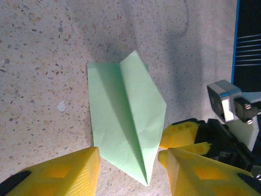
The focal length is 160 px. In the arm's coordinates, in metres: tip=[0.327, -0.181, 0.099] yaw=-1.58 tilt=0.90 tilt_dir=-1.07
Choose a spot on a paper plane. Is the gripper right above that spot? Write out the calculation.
Paper plane: at (127, 123)
Where the gripper would land: (65, 127)
Offset right in the picture ~ 0.083 m
Offset up in the picture ~ -0.009 m (as if seen from straight overhead; perspective puts the point's pixel above the landing spot)
Picture right, in the arm's axes = (cos(yaw), sin(yaw)) = (cos(-1.58), sin(-1.58)) = (-0.009, -1.000)
Picture up, in the arm's axes = (-sin(yaw), cos(yaw)) = (1.000, -0.009)
Move = offset right * picture right + offset up * picture up = 0.083 * (-0.009, -1.000) + (-0.009) * (1.000, -0.009) = (-0.010, -0.083) m
Target = tip + move = (0.327, -0.181) + (-0.010, -0.083) = (0.317, -0.264) m
Distance to move = sqrt((-0.010)**2 + (-0.083)**2) = 0.084 m
Lined up (within 0.02 m)? 0.084 >= 0.02, so no
